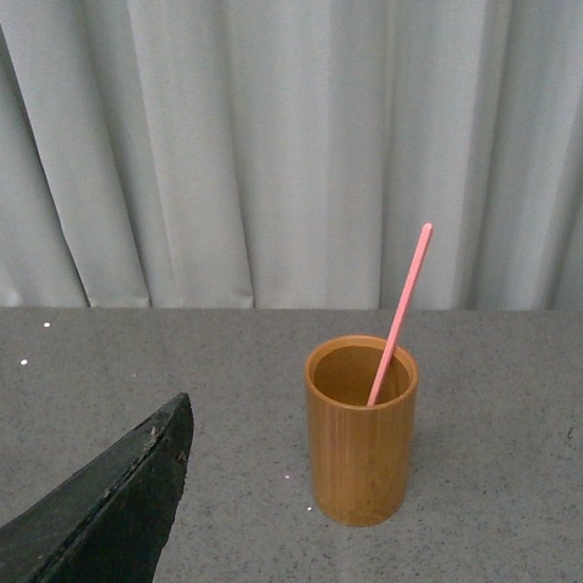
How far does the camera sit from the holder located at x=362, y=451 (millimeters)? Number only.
337

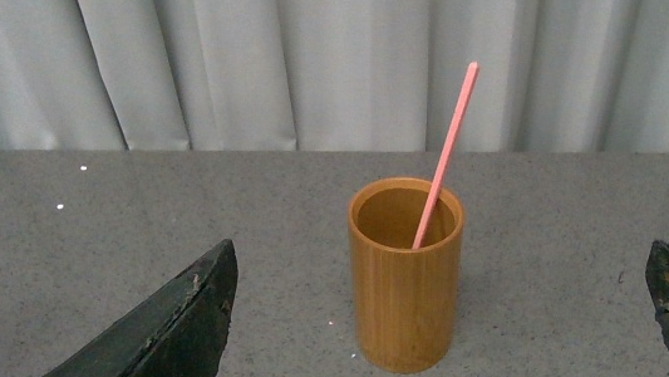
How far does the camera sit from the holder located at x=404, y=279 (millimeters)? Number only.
332

